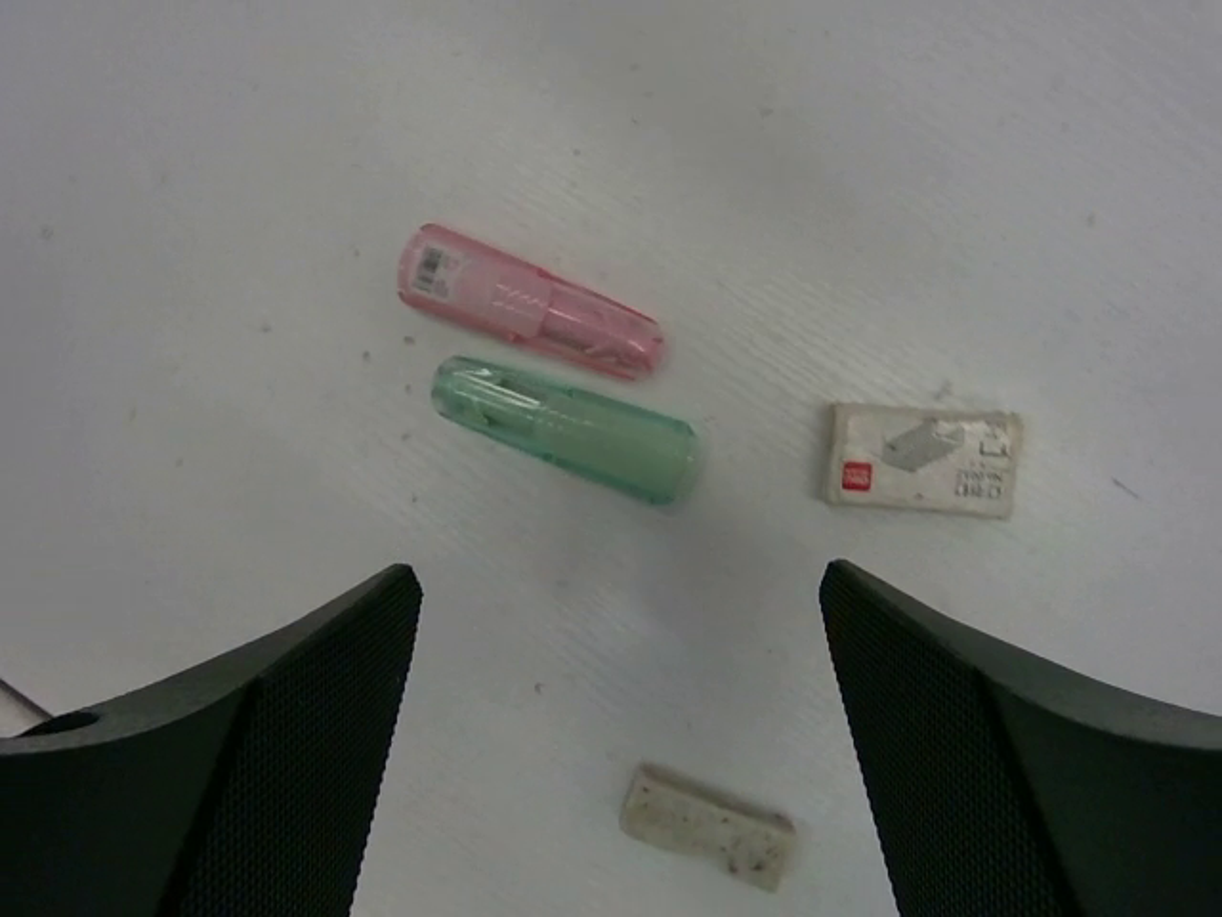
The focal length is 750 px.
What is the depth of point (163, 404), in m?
0.26
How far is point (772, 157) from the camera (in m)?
0.23
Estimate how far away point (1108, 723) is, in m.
0.07
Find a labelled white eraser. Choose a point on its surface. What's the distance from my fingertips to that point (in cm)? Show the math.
Where the fingertips would meet: pixel (619, 560), depth ≈ 14.9 cm
Labelled white eraser: pixel (673, 812), depth ≈ 24.0 cm
Ahead = object depth − fingertip depth = 24.0 − 14.9 = 9.1 cm
Right of the fingertips ≈ 1.6 cm
Down from the fingertips ≈ 9.2 cm
Distance = √(ahead² + right² + down²) = √(9.1² + 1.6² + 9.2²) = 13.0 cm
